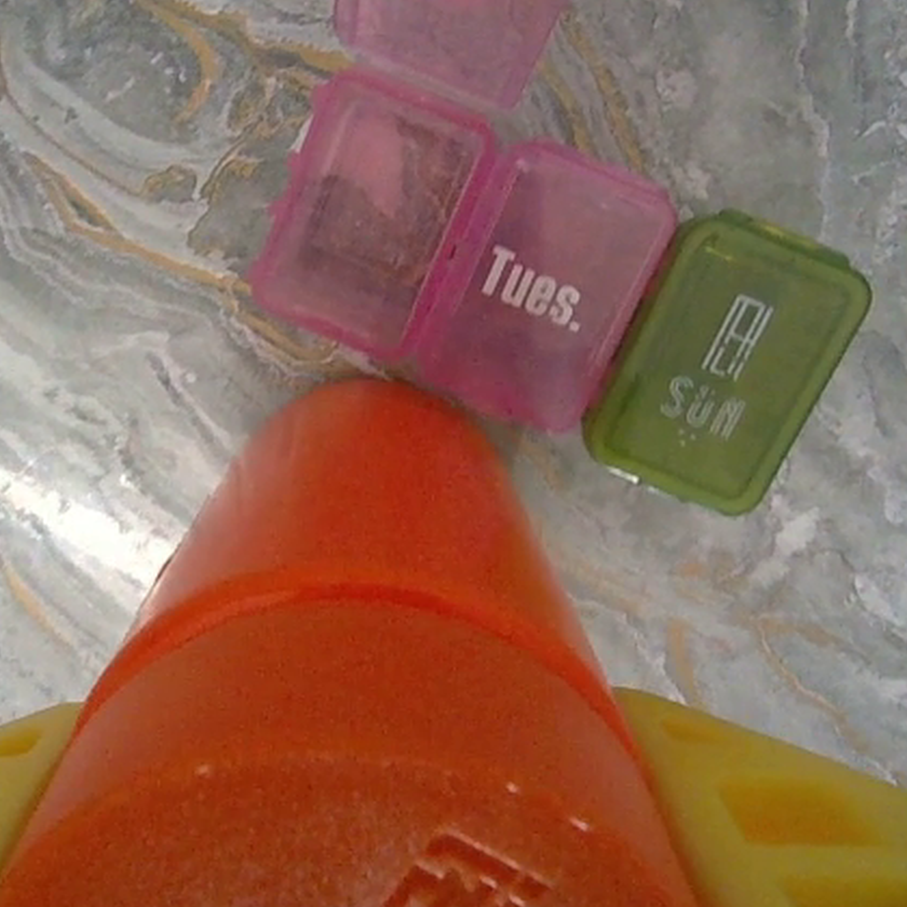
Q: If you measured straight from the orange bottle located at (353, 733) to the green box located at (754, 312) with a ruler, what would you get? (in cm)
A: About 9.8cm.
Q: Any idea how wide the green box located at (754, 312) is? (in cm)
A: About 2.9cm.
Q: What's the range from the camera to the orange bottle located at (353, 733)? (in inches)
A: About 2.0in.
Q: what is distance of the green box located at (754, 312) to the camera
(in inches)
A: About 4.8in.
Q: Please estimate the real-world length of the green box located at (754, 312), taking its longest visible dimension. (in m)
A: About 0.041m.
